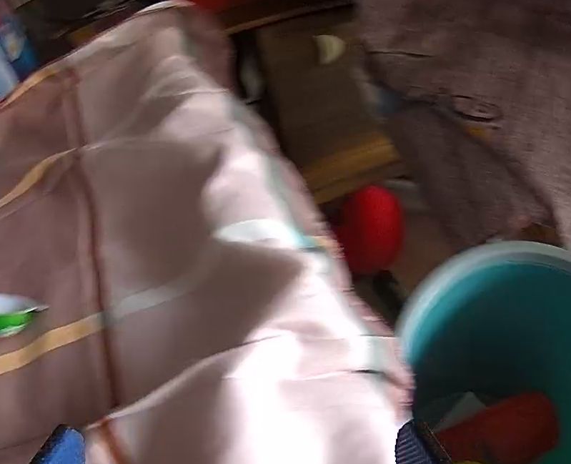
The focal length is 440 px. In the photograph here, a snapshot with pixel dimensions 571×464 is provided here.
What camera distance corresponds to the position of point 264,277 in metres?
0.23

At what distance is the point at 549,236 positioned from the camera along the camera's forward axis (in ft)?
1.07

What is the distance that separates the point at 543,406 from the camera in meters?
0.38

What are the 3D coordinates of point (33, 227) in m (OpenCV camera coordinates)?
(-0.221, -0.011, 0.344)

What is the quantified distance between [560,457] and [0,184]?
2.199 feet

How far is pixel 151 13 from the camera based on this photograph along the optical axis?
45.4cm

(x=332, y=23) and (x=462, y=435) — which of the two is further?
(x=332, y=23)

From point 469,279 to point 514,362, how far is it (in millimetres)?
146

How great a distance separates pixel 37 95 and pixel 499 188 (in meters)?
0.53

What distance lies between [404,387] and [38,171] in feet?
1.25

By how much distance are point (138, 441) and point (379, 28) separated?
0.49 m

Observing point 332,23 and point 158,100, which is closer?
point 158,100

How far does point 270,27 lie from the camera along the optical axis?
1.817 ft

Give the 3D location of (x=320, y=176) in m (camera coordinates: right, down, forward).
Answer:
(0.062, -0.099, 0.768)

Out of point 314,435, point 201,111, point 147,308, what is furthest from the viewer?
point 201,111

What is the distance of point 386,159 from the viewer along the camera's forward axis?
794mm

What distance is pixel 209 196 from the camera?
0.27 metres

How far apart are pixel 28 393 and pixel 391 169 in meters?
0.72

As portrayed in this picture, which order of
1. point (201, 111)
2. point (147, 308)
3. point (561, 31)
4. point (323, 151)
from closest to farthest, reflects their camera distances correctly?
1. point (147, 308)
2. point (201, 111)
3. point (561, 31)
4. point (323, 151)

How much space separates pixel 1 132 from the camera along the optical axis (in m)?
0.48

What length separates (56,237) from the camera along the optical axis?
32.7cm

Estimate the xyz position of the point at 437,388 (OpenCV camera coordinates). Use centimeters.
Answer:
(17.7, 17.1, 45.8)

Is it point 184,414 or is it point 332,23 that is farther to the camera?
point 332,23
